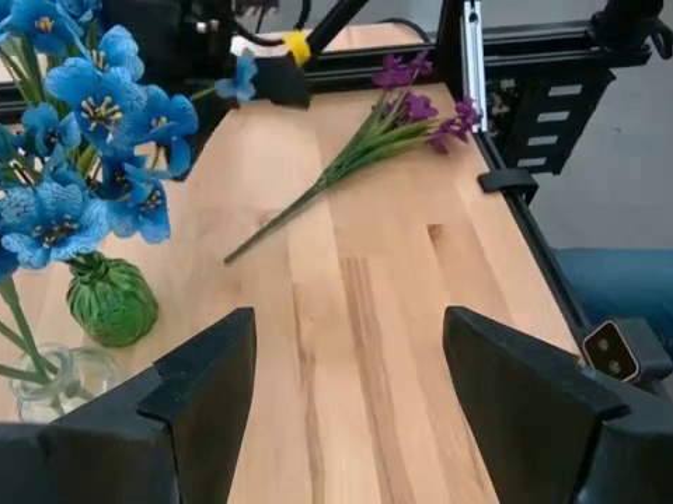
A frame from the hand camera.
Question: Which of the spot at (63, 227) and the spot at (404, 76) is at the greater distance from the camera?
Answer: spot at (404, 76)

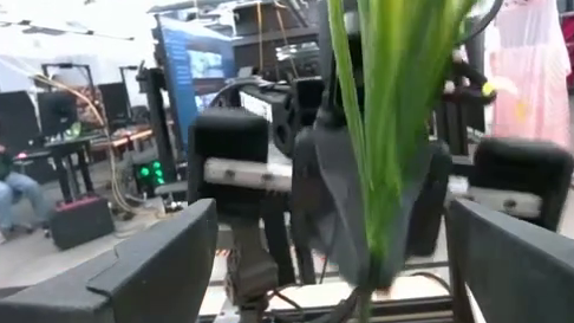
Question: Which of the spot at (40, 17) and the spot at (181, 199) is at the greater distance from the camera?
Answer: spot at (40, 17)

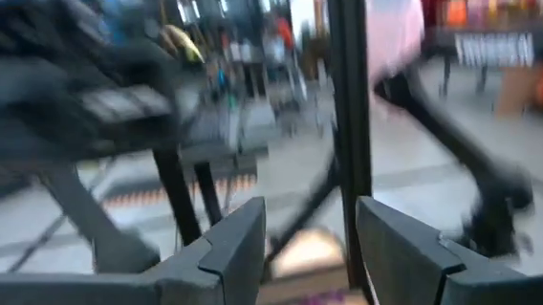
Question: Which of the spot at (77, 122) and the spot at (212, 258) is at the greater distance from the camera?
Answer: spot at (77, 122)

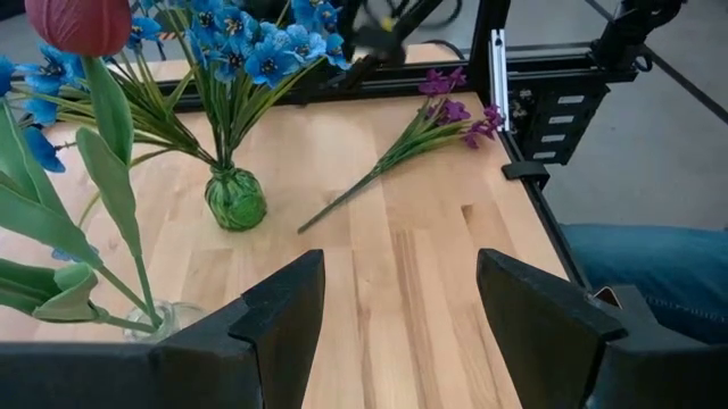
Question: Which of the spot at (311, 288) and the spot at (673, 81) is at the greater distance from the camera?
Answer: spot at (673, 81)

